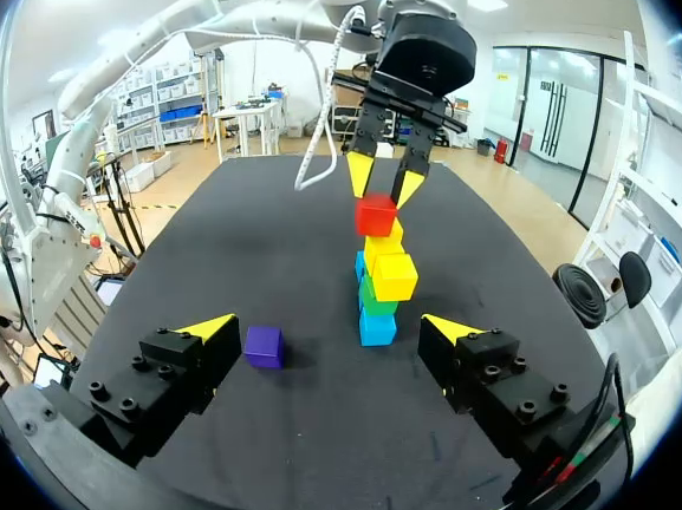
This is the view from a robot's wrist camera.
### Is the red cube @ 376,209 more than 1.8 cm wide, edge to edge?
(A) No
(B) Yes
B

